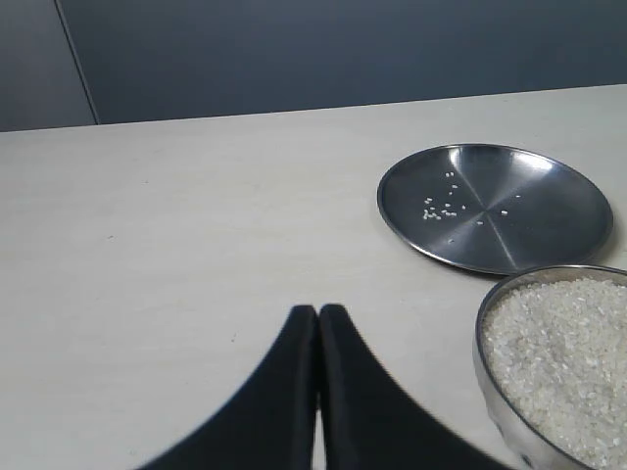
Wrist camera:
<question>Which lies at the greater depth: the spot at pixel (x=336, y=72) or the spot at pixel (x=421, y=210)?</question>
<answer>spot at pixel (x=336, y=72)</answer>
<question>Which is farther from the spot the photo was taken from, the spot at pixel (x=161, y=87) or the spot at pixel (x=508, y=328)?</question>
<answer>spot at pixel (x=161, y=87)</answer>
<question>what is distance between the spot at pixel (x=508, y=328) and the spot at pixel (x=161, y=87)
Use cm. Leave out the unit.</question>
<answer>73.3</answer>
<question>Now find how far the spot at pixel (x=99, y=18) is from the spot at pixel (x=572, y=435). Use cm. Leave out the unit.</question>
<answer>82.0</answer>
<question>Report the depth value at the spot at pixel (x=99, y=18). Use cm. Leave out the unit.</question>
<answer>76.8</answer>
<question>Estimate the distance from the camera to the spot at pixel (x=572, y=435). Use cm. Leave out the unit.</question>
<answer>21.6</answer>
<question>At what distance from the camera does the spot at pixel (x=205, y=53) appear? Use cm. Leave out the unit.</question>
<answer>80.8</answer>
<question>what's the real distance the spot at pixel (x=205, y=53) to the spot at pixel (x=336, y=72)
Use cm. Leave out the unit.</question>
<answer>22.4</answer>
